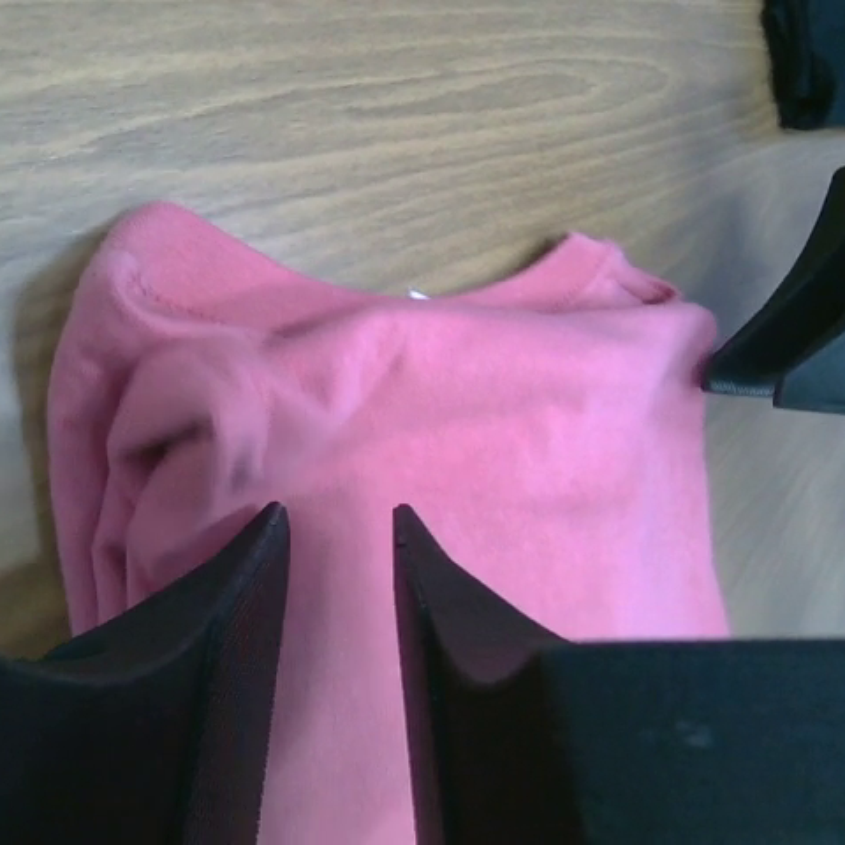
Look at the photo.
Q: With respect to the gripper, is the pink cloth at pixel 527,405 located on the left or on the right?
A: right
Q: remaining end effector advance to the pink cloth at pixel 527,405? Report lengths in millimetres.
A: 57
